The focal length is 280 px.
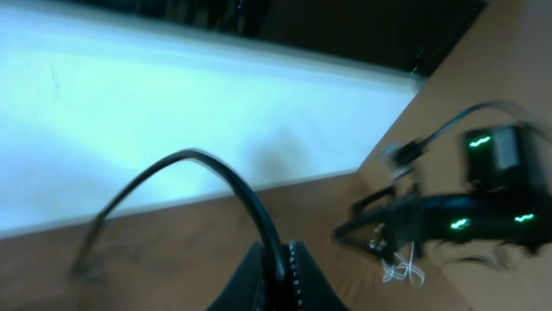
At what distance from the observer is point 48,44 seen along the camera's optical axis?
1.067 feet

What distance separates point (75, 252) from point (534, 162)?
0.678m

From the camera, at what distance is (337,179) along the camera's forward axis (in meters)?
1.005

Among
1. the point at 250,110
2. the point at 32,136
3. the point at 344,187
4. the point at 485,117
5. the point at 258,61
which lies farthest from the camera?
the point at 344,187

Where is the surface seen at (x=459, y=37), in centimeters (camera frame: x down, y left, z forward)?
(-32.3, -50.1, 76.3)

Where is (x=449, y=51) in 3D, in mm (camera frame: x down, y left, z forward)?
(-293, -487, 787)

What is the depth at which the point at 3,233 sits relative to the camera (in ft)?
1.563

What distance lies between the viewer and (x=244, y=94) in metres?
0.532

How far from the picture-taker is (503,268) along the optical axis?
2.426 feet

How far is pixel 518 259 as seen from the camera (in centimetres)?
71.5

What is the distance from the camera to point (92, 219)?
1.824 ft

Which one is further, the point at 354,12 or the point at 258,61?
the point at 354,12

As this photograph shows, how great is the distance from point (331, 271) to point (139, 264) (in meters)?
0.437

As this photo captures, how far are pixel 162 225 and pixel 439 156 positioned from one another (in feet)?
2.589

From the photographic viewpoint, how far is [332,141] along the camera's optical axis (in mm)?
834

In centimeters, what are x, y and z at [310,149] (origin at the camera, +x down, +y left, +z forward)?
(-1.6, -9.7, 79.8)

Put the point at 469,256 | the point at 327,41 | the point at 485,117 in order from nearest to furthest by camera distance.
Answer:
the point at 327,41 → the point at 485,117 → the point at 469,256

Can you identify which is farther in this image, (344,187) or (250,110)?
(344,187)

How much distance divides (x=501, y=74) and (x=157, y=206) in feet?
2.901

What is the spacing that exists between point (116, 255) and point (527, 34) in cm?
100.6

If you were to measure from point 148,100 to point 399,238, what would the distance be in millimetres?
399

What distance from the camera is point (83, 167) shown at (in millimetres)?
466

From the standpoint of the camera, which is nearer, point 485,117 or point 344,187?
point 485,117
